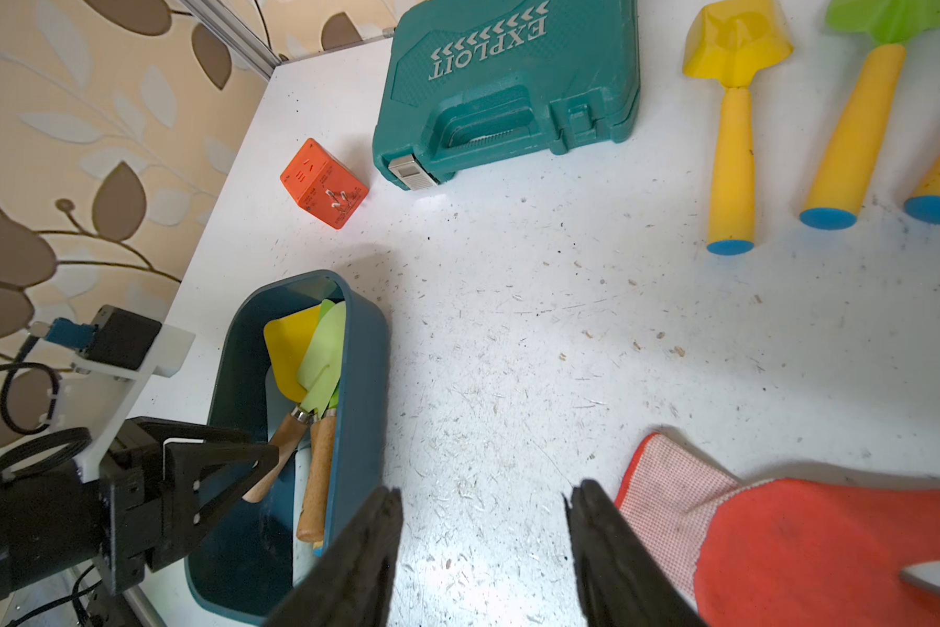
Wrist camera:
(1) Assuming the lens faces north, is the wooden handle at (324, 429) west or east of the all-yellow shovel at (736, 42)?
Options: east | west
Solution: west
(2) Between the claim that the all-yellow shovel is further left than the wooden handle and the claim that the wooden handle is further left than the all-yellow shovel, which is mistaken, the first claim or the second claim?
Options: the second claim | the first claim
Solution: the first claim
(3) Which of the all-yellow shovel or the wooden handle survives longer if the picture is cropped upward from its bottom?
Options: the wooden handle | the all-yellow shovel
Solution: the all-yellow shovel
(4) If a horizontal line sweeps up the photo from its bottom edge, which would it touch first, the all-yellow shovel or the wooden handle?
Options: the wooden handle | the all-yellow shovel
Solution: the wooden handle
